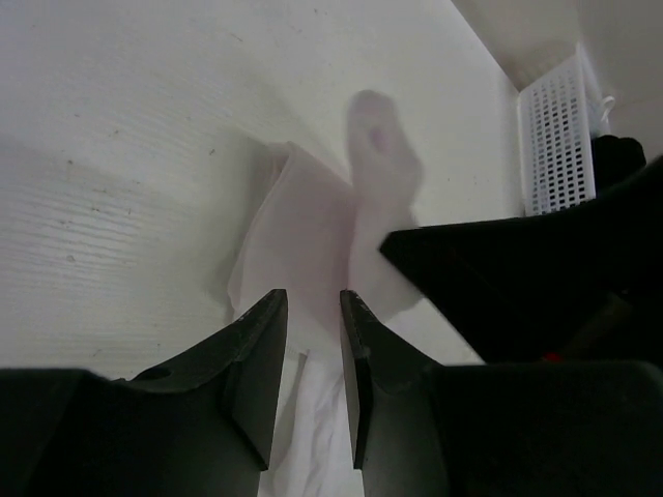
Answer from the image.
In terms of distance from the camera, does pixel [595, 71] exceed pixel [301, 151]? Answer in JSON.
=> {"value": true}
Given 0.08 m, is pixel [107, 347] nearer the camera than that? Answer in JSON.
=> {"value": false}
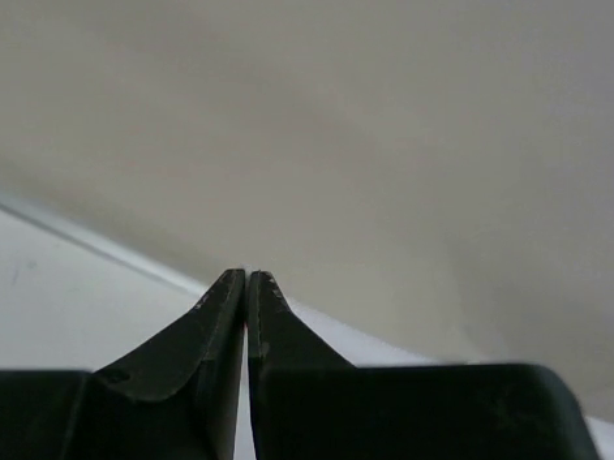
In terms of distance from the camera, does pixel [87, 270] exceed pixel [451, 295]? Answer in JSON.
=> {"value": false}
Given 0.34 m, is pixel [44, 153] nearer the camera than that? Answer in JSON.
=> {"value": false}
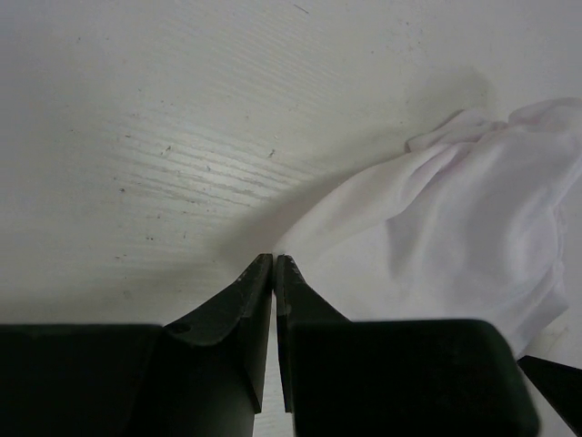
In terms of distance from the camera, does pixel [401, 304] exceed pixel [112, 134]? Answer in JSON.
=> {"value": true}
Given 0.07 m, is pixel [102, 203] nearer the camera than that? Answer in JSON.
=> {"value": false}
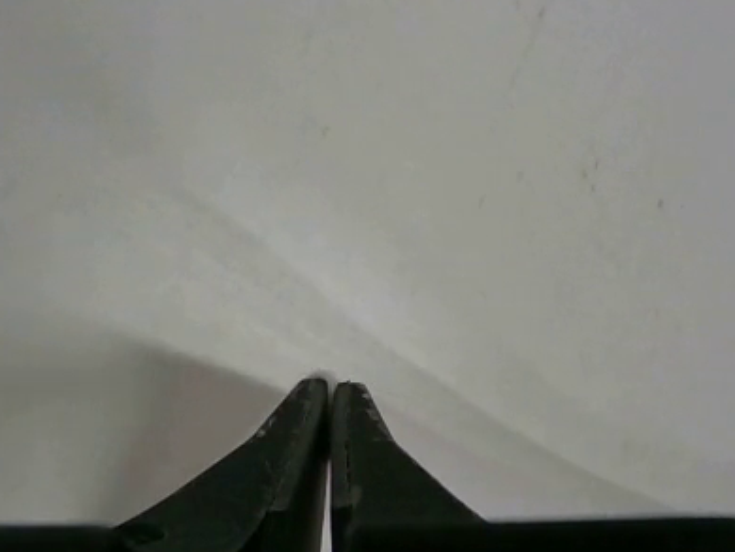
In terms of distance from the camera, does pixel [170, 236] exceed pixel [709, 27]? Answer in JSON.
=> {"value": false}
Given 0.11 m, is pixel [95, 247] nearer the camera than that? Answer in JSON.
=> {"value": false}
